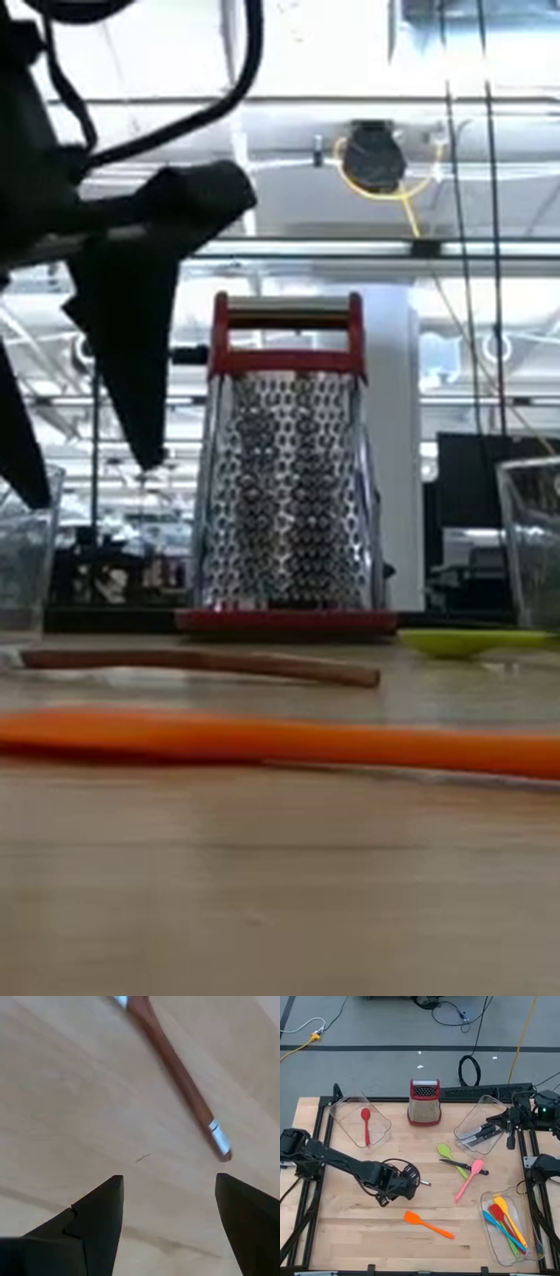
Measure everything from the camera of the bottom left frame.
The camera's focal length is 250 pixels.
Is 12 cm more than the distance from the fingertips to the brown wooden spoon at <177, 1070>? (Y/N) Y.
